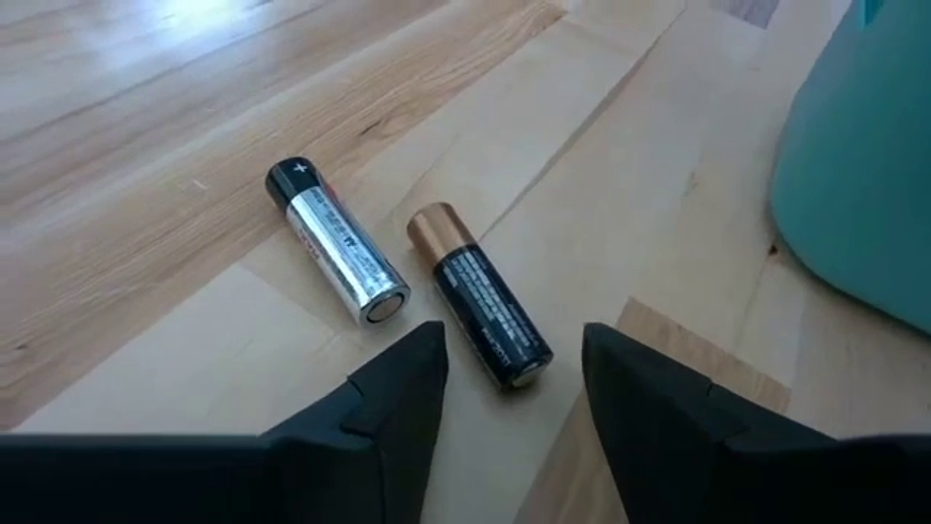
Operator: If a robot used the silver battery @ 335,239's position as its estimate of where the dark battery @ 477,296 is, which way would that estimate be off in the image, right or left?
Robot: Left
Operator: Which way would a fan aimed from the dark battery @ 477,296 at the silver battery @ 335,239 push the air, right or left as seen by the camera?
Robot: Left
